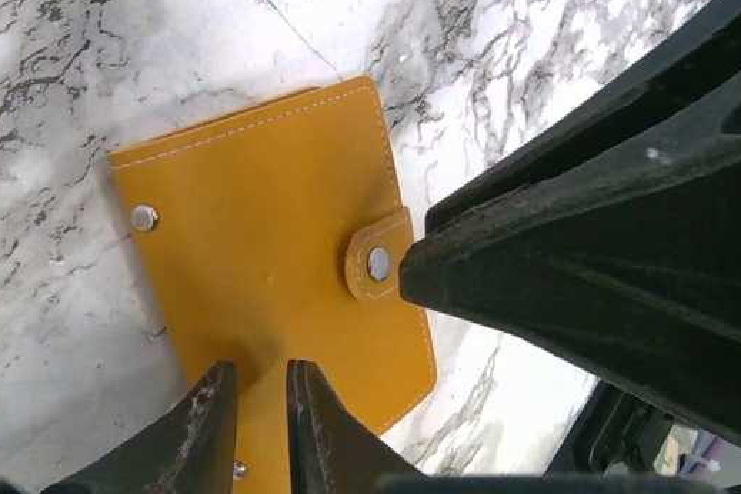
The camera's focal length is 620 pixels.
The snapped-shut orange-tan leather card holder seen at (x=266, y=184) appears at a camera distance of 155 mm.
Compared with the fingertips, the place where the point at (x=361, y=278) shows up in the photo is higher.
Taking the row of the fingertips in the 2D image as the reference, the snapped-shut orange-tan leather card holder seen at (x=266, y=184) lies above it.
